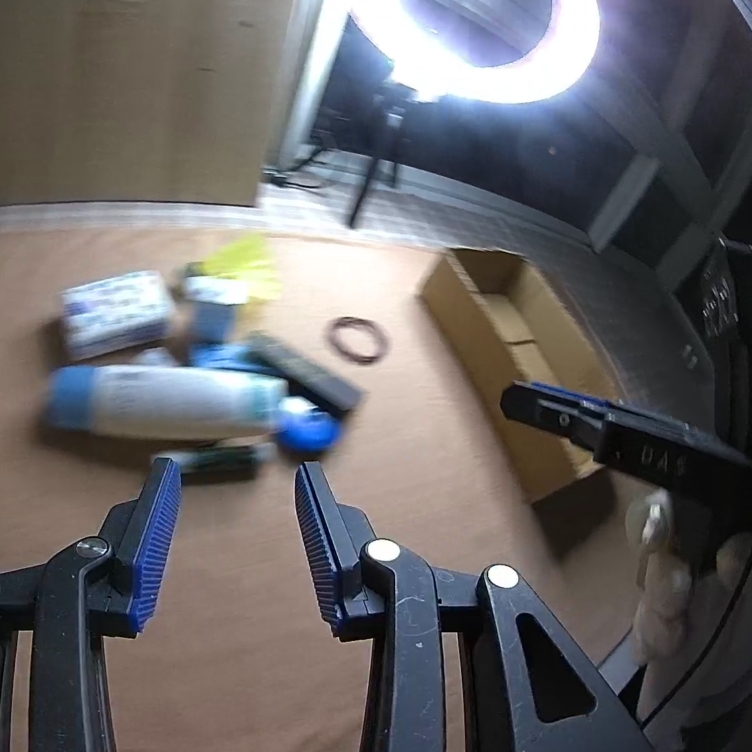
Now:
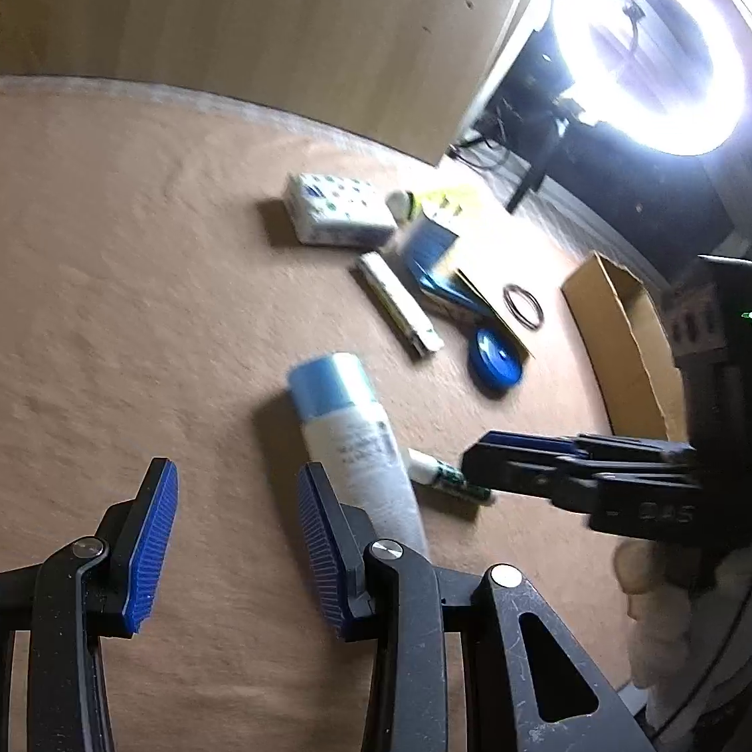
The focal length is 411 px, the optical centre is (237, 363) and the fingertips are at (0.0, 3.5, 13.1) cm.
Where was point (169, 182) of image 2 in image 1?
out of view
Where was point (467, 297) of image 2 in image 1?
[264, 366]
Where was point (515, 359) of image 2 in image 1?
[331, 413]
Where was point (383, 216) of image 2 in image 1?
[159, 306]
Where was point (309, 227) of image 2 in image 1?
[75, 348]
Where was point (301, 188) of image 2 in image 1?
[64, 310]
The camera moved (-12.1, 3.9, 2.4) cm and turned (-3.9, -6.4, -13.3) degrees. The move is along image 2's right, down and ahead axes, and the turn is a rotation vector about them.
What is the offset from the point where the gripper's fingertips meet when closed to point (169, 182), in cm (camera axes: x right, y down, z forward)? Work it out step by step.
Same point in image 1: out of view, so can't triangulate
Depth ≈ 28.0 cm
Right of the camera ≈ -5.0 cm
Down from the camera ≈ -13.4 cm
From the fingertips = (right, down, depth) − fingertips = (-5.0, -13.4, 28.0) − (0.0, 3.5, 13.1) = (-5.0, -16.9, 14.9) cm
Would closing now pinch that exact spot? no
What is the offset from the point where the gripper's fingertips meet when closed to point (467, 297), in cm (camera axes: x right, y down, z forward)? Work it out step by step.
Same point in image 1: (264, 366)
Lens distortion: too large to triangulate
Depth ≈ 26.8 cm
Right of the camera ≈ 17.1 cm
Down from the camera ≈ -4.9 cm
From the fingertips = (right, down, depth) − fingertips = (17.1, -4.9, 26.8) − (0.0, 3.5, 13.1) = (17.1, -8.4, 13.7) cm
Would closing now pinch that exact spot? no
